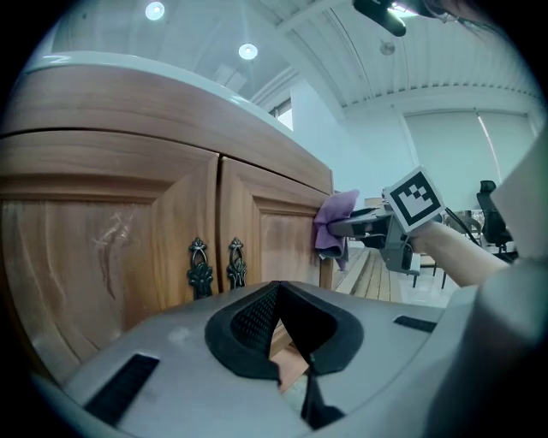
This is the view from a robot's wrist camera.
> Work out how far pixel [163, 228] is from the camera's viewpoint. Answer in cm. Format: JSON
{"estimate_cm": 7.9}
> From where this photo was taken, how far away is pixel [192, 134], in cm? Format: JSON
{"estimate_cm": 9.0}
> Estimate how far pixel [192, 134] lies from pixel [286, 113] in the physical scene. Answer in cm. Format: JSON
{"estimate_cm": 462.8}
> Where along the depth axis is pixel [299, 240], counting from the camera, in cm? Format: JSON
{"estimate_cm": 21.1}
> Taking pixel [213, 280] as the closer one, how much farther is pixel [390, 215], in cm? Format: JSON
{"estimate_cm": 4.5}
